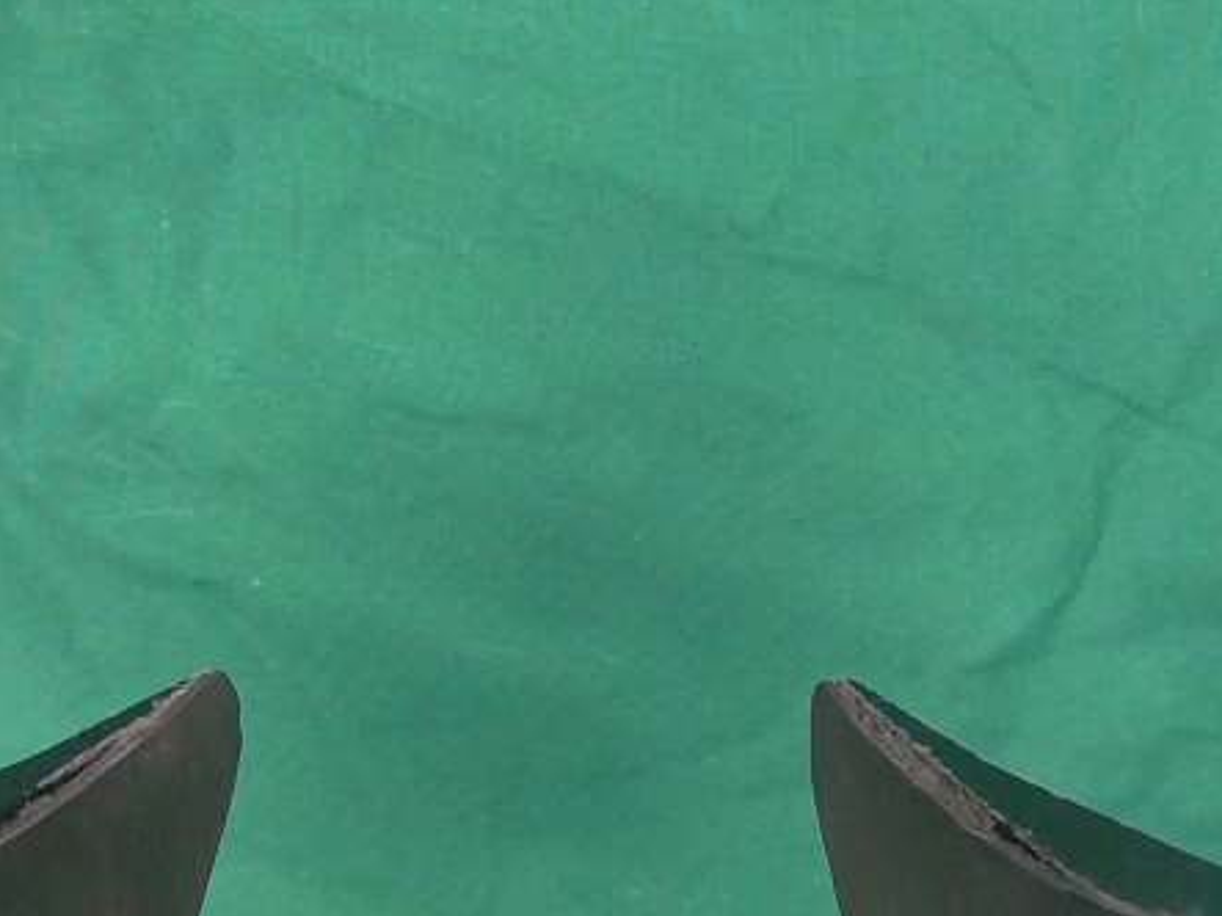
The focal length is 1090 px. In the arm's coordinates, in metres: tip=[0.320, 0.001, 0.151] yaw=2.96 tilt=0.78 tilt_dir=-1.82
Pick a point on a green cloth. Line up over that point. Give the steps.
Green cloth: at (542, 335)
Spot straight below the gripper: (516, 586)
Offset right in the picture: about 0.007 m
Offset up in the picture: about 0.064 m
Picture right, in the arm's axes = (cos(yaw), sin(yaw)) = (cos(2.96), sin(2.96)) = (-0.984, 0.181)
Picture up, in the arm's axes = (-sin(yaw), cos(yaw)) = (-0.181, -0.984)
Move = offset right * picture right + offset up * picture up = 0.007 * (-0.984, 0.181) + 0.064 * (-0.181, -0.984) = (-0.018, -0.062) m
Target = tip + move = (0.320, 0.001) + (-0.018, -0.062) = (0.302, -0.061) m
Length of the move = sqrt((-0.018)^2 + (-0.062)^2) = 0.065 m
Already lined up (within 0.02 m)? 0.065 >= 0.02, so no
